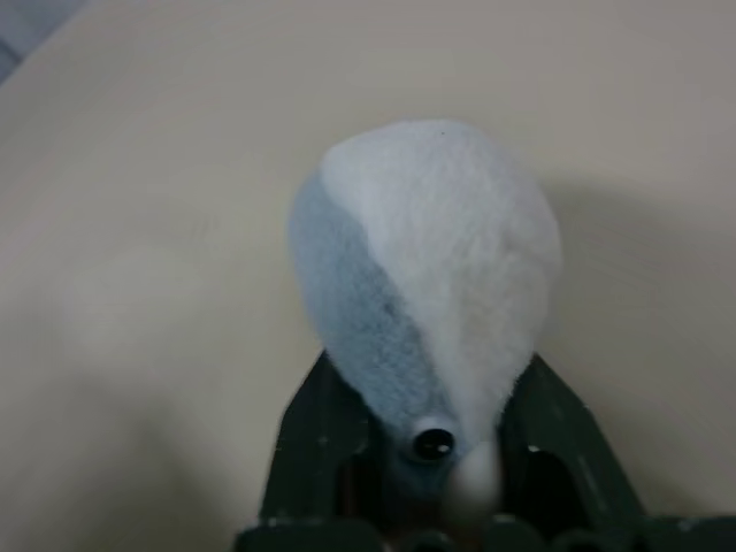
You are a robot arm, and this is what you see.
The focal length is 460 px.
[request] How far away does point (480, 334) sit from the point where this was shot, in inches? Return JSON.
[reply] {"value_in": 2.5}
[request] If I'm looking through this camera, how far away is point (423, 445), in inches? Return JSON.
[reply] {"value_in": 2.5}
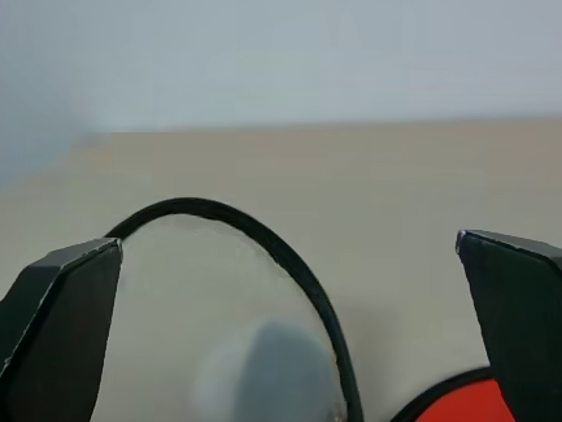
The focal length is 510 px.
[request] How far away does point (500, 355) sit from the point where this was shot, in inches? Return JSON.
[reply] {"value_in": 3.6}
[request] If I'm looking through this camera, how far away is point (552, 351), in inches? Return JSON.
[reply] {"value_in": 3.1}
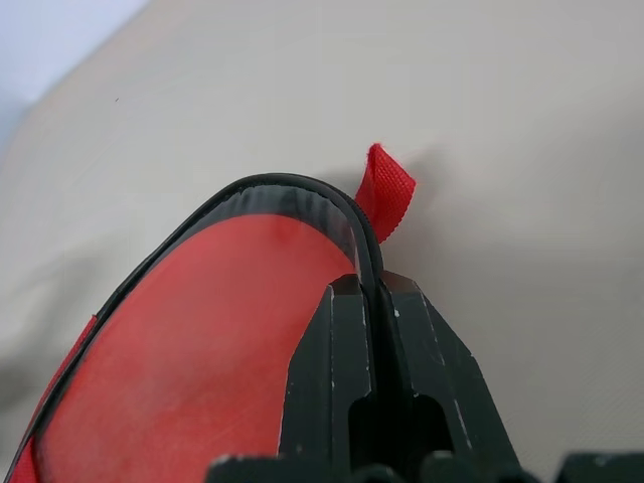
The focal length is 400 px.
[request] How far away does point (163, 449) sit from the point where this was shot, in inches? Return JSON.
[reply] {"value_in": 4.8}
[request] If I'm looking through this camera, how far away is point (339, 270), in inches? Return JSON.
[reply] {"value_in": 4.4}
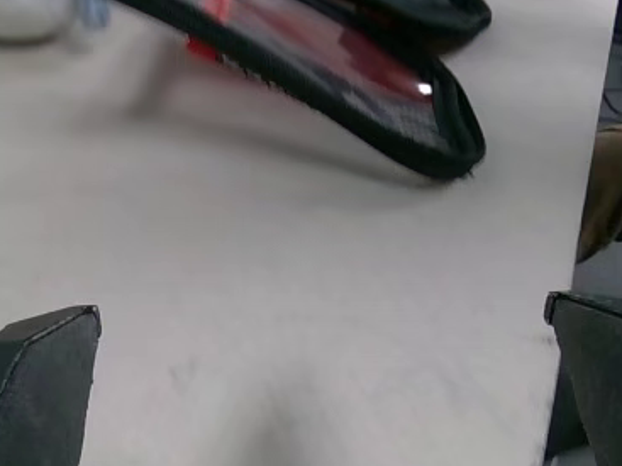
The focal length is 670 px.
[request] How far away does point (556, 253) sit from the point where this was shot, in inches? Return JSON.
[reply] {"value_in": 9.3}
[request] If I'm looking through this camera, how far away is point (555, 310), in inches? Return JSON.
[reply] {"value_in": 4.3}
